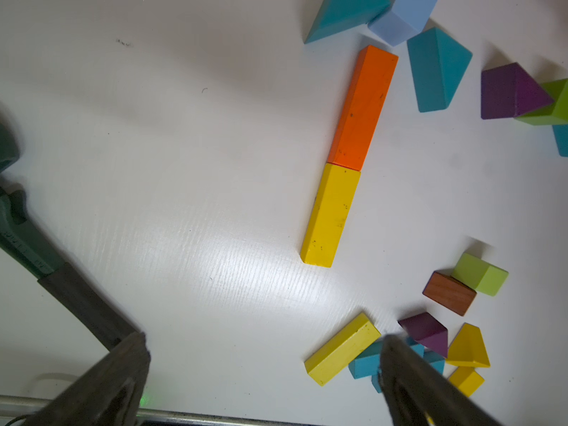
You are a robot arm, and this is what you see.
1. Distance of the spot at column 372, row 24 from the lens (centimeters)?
19.5 cm
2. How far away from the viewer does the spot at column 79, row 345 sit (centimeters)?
21.1 cm
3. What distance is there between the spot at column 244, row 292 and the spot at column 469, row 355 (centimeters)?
28.5 cm
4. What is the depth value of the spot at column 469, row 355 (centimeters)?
30.8 cm
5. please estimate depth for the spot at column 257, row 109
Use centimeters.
19.7 cm
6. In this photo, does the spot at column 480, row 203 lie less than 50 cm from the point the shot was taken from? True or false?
true
